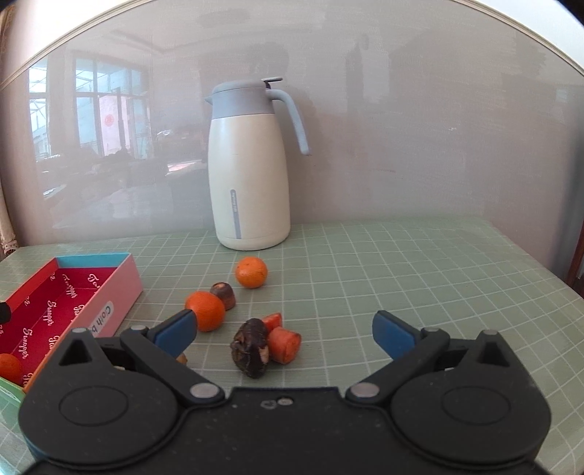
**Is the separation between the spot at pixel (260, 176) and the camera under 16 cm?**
No

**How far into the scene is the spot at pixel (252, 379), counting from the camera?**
21.3 cm

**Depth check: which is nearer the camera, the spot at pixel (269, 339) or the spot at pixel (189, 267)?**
The spot at pixel (269, 339)

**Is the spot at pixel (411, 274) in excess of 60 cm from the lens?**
No

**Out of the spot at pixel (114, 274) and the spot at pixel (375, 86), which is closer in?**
The spot at pixel (114, 274)

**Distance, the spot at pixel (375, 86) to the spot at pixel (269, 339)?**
47.6 cm

